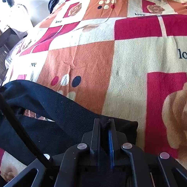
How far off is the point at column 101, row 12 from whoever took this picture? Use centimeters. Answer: That's 54.7 centimeters.
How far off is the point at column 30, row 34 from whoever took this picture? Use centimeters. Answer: That's 73.8 centimeters.
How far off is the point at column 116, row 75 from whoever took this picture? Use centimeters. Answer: That's 24.7 centimeters.
